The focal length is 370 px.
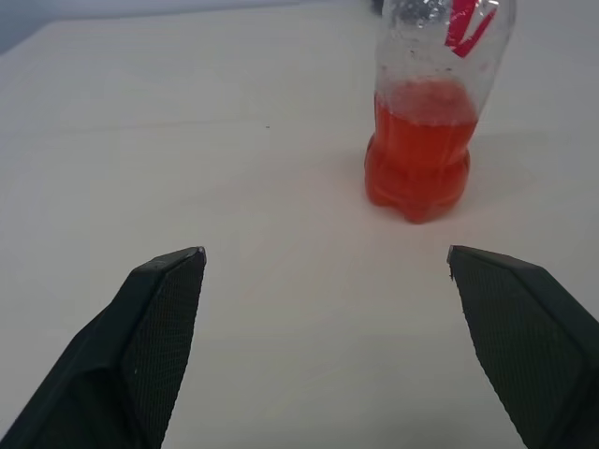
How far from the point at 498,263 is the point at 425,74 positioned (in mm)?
124

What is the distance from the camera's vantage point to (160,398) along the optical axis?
0.07 m

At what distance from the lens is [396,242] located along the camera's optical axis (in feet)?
0.72

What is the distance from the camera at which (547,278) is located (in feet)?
0.24

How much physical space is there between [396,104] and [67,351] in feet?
0.58

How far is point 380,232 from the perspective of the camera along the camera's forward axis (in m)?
0.23

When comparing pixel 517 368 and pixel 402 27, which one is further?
pixel 402 27

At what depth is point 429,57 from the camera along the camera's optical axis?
169 mm

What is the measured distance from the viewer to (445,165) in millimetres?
202

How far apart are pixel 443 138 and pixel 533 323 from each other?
0.463ft

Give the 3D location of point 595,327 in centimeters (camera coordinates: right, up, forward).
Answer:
(5.0, -1.7, 6.1)

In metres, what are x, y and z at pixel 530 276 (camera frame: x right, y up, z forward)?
(0.047, -0.010, 0.073)

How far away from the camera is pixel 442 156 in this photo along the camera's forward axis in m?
0.20

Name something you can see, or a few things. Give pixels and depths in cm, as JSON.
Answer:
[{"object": "bottle", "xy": [430, 112], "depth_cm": 18.2}]

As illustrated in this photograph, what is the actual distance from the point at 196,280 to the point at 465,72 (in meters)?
0.15

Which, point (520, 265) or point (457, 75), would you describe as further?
point (457, 75)

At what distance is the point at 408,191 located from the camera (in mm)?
214

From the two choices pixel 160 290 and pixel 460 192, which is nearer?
pixel 160 290
